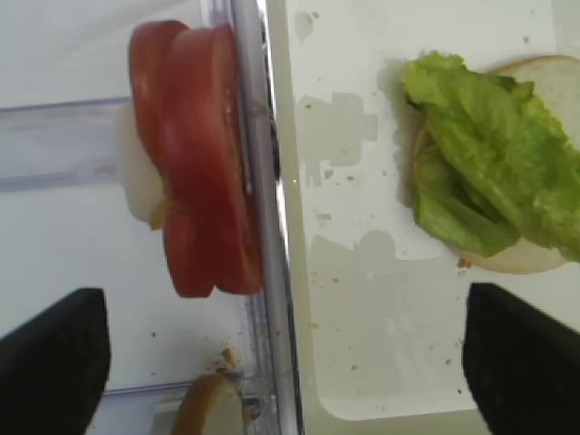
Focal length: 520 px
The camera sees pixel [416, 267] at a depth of 0.239 m.
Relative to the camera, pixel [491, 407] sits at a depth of 0.107 m.
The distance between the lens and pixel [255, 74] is 0.209 m.
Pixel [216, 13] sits 0.201 m from the camera.
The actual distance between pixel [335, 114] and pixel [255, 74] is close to 0.036 m.
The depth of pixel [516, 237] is 0.197 m.
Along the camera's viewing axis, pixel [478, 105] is 0.190 m out.
